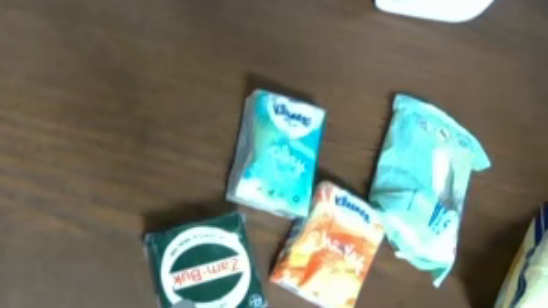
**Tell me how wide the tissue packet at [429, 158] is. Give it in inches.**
2.4

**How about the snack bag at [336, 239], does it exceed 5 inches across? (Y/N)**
N.

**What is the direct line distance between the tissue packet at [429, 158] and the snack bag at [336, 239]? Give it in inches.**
3.5

